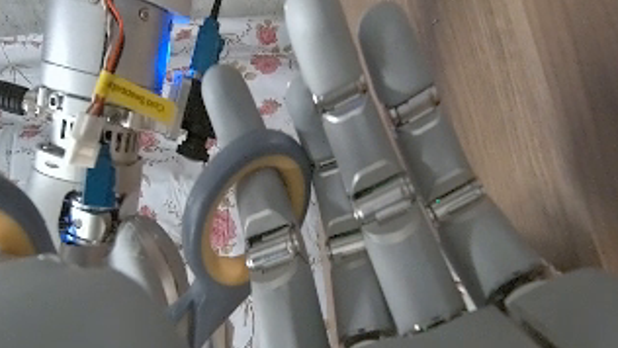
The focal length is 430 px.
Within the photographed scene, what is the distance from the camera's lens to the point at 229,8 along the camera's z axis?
3.773 feet

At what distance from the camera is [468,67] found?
26.6cm

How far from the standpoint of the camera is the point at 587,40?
178 millimetres

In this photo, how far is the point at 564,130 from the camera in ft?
0.62

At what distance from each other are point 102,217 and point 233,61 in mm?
847

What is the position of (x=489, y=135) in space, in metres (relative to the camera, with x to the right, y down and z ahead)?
(0.098, -0.018, 0.245)

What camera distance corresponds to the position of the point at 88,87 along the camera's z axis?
0.652 ft

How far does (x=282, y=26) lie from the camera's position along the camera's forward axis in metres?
1.08

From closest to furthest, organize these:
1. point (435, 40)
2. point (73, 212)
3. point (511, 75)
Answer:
1. point (73, 212)
2. point (511, 75)
3. point (435, 40)

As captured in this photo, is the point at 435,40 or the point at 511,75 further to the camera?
the point at 435,40

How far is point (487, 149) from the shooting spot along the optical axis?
247 millimetres

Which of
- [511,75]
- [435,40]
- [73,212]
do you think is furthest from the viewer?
[435,40]

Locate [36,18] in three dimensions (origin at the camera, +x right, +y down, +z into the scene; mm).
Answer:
(-686, -351, 1127)

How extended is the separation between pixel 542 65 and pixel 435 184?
0.13 metres

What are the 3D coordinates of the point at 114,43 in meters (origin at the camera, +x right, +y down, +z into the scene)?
(-0.088, -0.052, 0.201)

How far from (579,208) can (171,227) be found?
747mm

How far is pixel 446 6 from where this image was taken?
293 millimetres

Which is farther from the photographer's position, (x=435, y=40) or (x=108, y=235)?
(x=435, y=40)

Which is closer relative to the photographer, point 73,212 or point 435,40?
point 73,212

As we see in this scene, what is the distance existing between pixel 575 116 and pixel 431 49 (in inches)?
5.72

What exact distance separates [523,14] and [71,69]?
0.685 feet

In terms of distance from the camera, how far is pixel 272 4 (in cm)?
117.0
